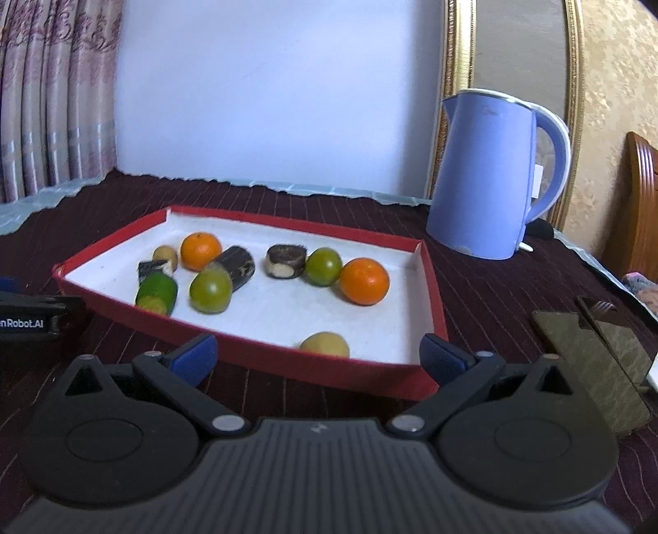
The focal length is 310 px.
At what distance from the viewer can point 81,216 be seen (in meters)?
0.415

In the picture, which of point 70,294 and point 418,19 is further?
point 418,19

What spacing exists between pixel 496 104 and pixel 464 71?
1.264 feet

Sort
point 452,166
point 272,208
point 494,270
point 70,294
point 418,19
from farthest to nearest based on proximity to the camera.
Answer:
point 418,19 > point 272,208 > point 452,166 > point 494,270 > point 70,294

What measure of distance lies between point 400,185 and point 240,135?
0.525 m

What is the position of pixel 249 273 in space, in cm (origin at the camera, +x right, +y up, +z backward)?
(-6.2, -1.0, -26.6)

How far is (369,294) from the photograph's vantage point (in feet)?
0.813

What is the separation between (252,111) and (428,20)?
60.6cm

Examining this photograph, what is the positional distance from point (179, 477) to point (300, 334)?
0.183 m

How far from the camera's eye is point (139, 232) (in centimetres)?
31.5

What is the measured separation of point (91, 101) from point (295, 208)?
3.697 feet

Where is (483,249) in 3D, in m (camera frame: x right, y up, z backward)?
(0.228, 0.018, -0.383)

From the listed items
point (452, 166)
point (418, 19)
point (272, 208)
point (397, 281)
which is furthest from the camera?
point (418, 19)

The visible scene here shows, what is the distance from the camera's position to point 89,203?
479mm

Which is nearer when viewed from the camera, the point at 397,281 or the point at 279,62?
the point at 397,281

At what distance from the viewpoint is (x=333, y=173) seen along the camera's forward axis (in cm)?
88.9

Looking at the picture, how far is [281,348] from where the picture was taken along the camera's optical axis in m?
0.165

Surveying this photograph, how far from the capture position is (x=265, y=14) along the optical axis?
2.339 ft

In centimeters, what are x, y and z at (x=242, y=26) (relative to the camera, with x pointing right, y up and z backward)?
(-24.8, 75.6, -74.3)

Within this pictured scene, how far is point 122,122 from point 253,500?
4.527ft

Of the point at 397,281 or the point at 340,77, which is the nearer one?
the point at 397,281

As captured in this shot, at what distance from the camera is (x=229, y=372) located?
0.592ft

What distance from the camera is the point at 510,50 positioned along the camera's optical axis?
1.721 ft
